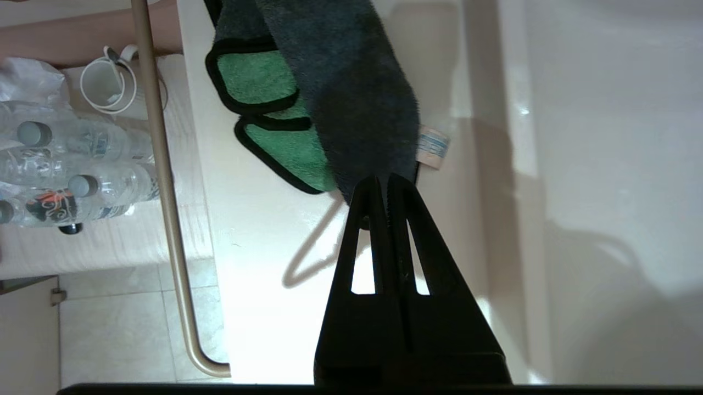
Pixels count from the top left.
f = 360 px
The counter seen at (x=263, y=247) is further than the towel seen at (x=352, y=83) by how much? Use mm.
Around 53 millimetres deeper.
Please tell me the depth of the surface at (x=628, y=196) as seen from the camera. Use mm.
Somewhere near 307 millimetres.
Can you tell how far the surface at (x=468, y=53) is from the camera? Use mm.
258 millimetres from the camera.
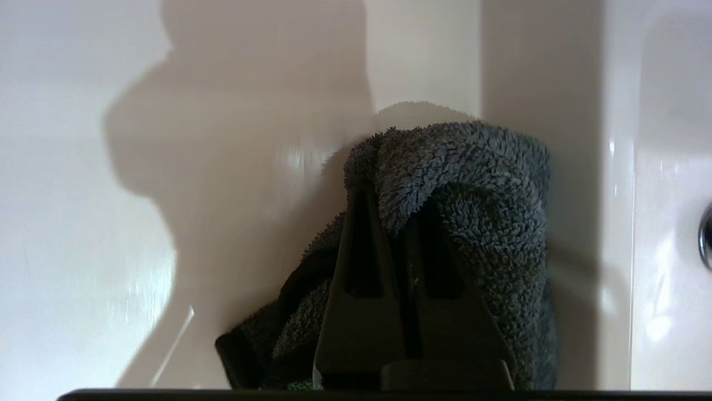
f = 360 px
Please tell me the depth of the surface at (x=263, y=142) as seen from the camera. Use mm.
Somewhere near 150 millimetres.
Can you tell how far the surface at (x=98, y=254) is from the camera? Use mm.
135 millimetres from the camera.
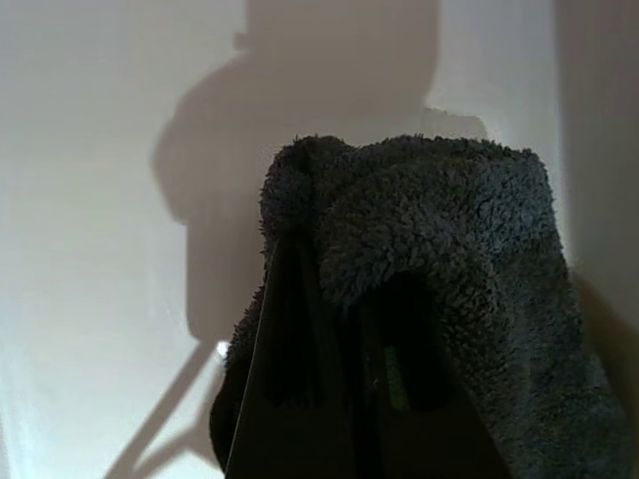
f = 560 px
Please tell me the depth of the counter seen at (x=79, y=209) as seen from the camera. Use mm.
Somewhere near 201 millimetres.
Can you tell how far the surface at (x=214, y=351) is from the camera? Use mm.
205 millimetres from the camera.
